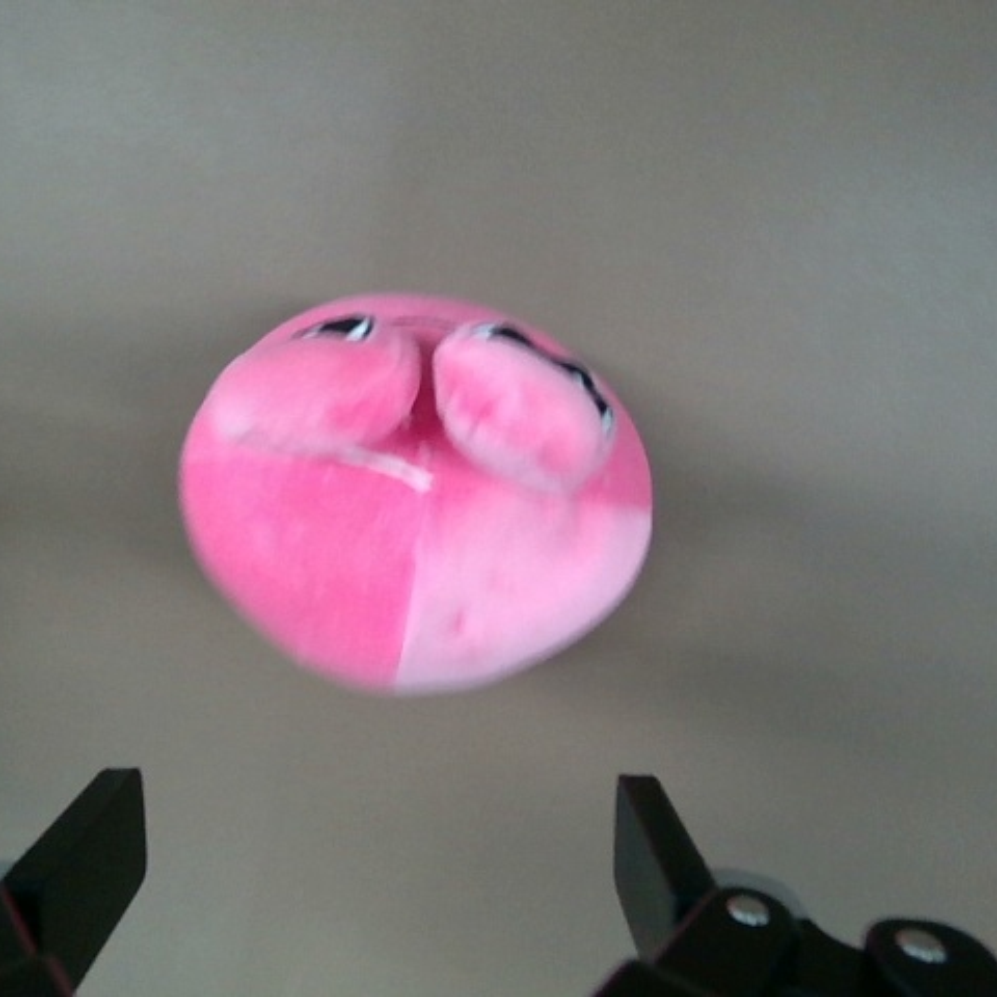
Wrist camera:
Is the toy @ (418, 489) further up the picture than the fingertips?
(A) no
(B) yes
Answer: B
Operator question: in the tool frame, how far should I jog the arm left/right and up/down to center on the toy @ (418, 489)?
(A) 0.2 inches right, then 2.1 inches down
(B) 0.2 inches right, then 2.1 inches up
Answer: B
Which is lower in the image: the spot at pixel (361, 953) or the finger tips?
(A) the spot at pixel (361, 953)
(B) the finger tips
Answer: A
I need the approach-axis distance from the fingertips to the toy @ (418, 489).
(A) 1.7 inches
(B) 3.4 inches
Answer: B
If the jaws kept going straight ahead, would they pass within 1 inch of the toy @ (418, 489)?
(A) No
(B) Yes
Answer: A
